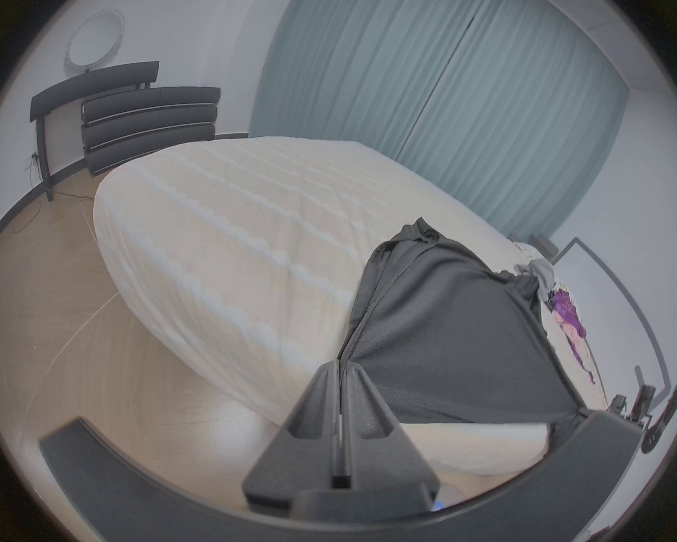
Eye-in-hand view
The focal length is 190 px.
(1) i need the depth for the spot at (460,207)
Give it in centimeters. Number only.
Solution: 96.9
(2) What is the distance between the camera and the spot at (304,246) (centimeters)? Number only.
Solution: 22.3
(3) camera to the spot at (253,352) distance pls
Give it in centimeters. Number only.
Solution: 14.8
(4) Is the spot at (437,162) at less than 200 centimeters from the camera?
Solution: Yes
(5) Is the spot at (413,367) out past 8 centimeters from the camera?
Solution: Yes
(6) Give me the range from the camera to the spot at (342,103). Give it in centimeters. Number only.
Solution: 130.0
